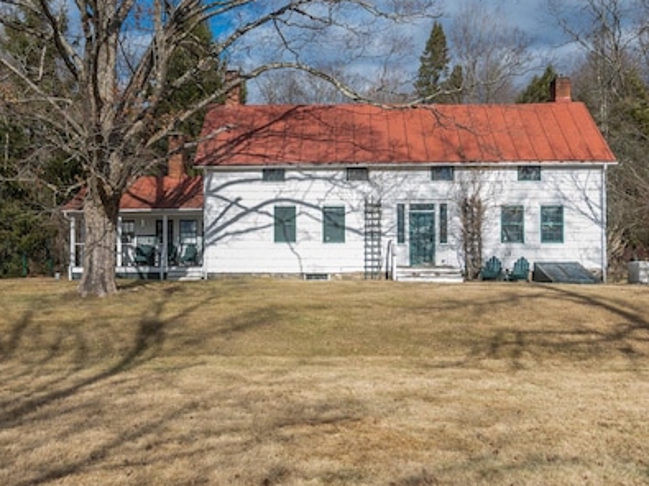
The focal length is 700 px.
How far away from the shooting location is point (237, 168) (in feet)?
69.8

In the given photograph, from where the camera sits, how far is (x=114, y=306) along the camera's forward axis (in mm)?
13488

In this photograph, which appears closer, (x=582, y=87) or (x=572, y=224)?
(x=572, y=224)

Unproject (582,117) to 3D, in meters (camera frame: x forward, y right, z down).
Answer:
(22.40, 8.50, -4.15)

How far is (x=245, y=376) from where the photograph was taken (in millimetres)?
8484

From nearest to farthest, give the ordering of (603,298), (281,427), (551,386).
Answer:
(281,427) → (551,386) → (603,298)

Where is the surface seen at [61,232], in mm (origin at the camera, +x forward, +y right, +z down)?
(29237, -10539, -412)

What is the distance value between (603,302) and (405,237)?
8.55m

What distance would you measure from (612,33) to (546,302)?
27.9 metres

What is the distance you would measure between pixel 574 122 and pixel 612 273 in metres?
5.26

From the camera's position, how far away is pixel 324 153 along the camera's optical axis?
21.4 m

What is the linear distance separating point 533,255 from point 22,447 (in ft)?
56.9

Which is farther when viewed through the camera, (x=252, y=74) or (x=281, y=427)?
(x=252, y=74)

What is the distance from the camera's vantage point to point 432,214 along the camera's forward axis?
68.4 feet

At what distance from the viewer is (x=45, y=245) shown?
3027 cm

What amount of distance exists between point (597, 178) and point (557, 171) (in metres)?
1.21

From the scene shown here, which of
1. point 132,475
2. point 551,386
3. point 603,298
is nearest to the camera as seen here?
point 132,475

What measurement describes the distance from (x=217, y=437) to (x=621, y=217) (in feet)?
74.1

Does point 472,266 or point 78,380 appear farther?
point 472,266

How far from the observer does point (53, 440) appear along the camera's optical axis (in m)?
5.75

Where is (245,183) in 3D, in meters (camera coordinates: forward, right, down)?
(21.41, -2.35, -1.80)

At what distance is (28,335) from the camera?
37.0ft

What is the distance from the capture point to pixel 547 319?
1171cm
